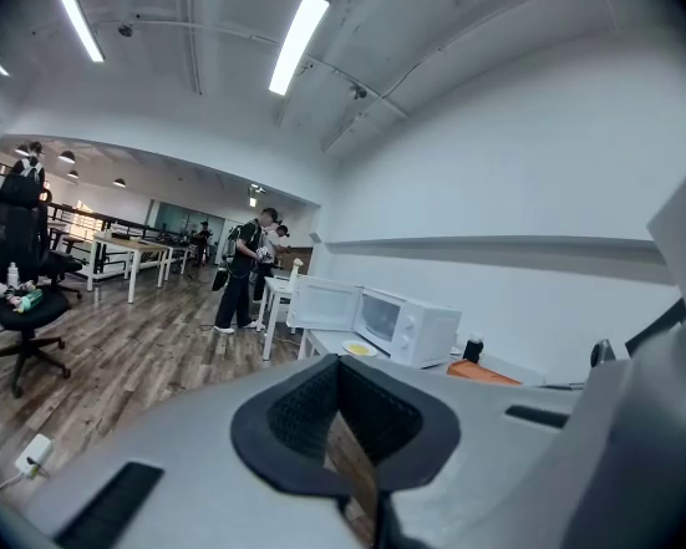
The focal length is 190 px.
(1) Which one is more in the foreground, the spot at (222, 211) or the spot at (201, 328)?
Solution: That's the spot at (201, 328).
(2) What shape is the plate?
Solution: Round
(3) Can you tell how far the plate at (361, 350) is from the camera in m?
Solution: The depth is 0.76 m.
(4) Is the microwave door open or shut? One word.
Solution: Open
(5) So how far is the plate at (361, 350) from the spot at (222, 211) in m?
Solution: I'd say 5.11 m.
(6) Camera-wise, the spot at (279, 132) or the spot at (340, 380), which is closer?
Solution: The closer one is the spot at (340, 380).
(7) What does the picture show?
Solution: A wide-angle view from a gripper shows a large white room with a wood-look floor, a microwave and a plate on a table, and people standing near desks in the background.
